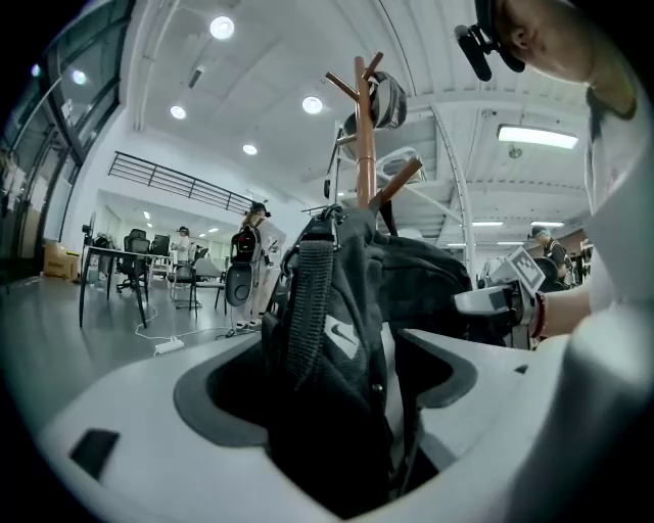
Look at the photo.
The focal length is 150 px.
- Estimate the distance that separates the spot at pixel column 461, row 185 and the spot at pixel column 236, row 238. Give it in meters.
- approx. 1.84 meters
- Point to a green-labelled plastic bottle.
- not found
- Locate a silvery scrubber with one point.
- no silvery scrubber visible
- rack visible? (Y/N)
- Y
